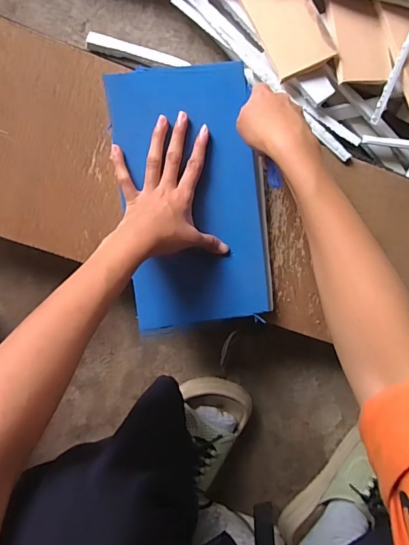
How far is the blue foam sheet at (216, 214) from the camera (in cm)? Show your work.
Edge pixels: (170, 67), (207, 322)
True size ≈ 29.0 cm
Apparent size = √((207 - 170)² + (322 - 67)²) = 258 px
Focal length ≈ 420 px
Depth = focal length · true size / apparent size = 420 · 29.0 / 258 = 47.2 cm
